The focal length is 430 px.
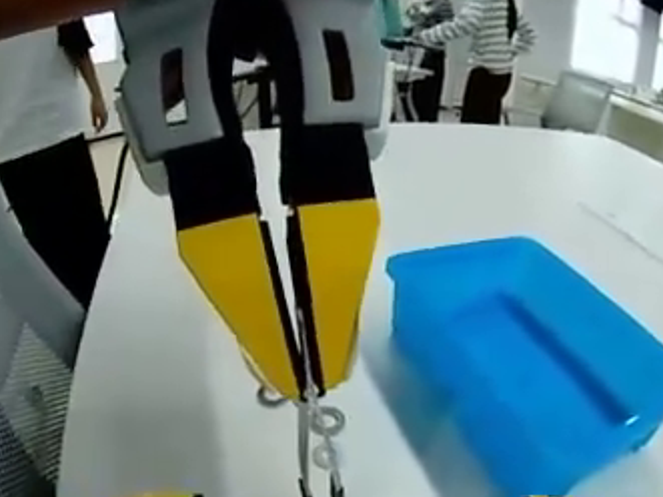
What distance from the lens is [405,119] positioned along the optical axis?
2463 millimetres

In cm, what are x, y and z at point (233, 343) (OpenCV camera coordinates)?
(-6.5, 6.1, 26.7)

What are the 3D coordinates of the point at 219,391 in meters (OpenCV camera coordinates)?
(-0.066, 0.081, 0.229)

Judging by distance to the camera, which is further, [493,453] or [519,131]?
[519,131]

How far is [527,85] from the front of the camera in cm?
339.7

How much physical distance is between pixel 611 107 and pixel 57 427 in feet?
10.989

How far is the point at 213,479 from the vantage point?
17.8 centimetres

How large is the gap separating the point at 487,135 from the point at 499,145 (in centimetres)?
7.7

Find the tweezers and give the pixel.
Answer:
(319, 467)

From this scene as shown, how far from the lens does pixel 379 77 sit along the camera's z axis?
11.5cm

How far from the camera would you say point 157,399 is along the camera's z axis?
0.222 m

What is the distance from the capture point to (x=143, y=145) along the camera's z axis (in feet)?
0.334

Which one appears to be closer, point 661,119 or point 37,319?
point 37,319

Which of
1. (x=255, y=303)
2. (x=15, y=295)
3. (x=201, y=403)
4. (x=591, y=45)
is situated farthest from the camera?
(x=591, y=45)

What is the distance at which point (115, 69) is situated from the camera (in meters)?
3.543

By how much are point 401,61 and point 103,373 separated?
231.1 cm

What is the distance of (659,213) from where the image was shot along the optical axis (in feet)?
1.701

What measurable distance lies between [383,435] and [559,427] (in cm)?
10.1
